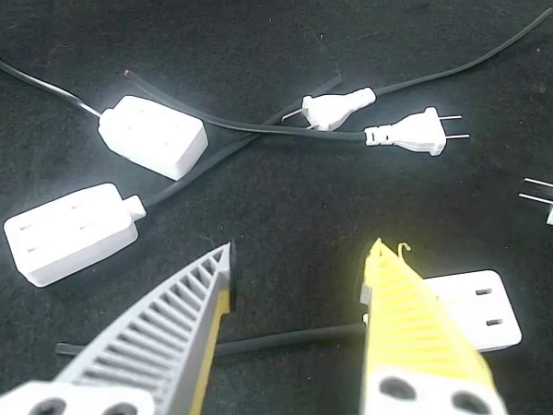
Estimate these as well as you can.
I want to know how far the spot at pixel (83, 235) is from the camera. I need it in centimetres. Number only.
17.9

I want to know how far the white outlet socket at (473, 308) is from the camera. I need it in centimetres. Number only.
16.3

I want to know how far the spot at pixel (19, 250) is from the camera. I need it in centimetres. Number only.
17.2

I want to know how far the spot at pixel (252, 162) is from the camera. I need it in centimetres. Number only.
21.8

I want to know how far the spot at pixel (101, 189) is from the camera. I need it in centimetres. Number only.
19.0

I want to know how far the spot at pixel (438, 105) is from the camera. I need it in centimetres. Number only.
23.3

